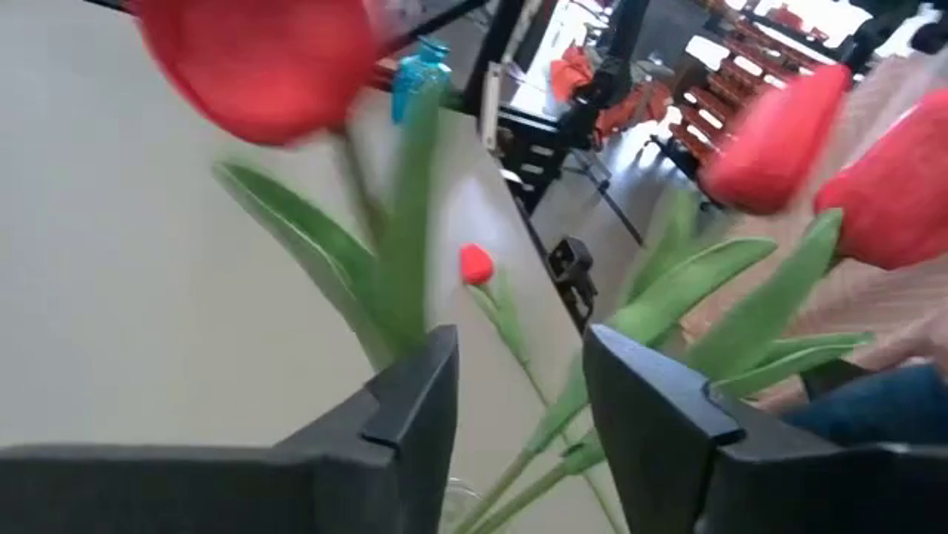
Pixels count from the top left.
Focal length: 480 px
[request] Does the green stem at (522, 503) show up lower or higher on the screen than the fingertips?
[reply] lower
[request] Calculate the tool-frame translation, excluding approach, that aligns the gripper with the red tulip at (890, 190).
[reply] 0.10 meters to the right, 0.03 meters up
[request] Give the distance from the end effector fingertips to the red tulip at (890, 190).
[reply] 0.11 meters
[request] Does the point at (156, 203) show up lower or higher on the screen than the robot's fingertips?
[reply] higher
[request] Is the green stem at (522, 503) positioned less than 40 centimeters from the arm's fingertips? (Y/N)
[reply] Y
